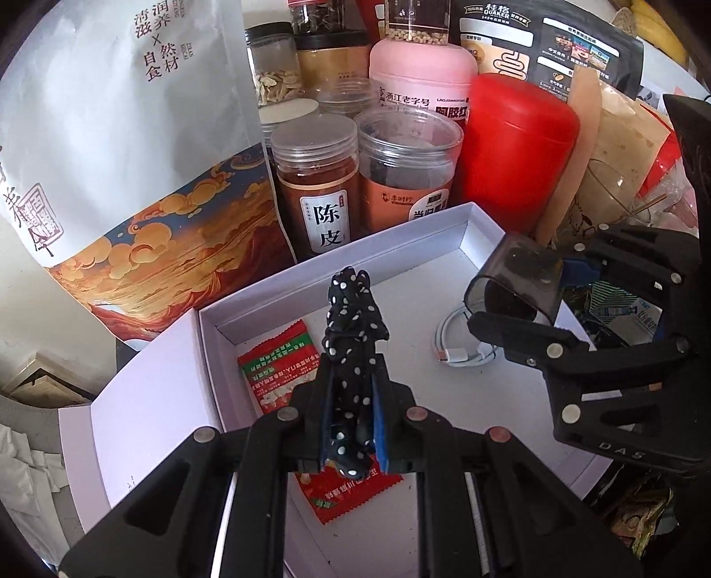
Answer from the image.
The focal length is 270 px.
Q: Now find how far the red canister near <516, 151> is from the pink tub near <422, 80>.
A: Roughly 97 millimeters
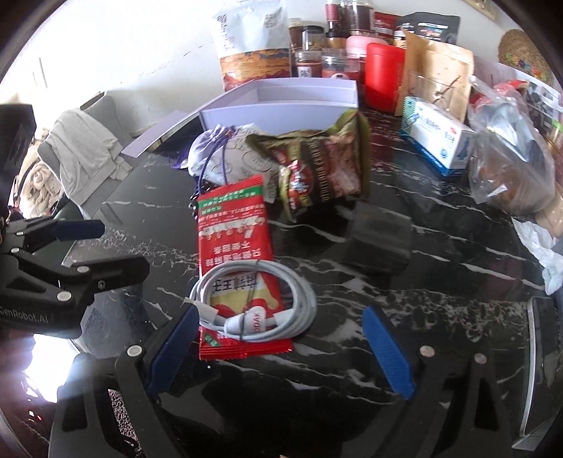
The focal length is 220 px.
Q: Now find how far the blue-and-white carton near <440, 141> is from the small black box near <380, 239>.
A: Roughly 212 millimeters
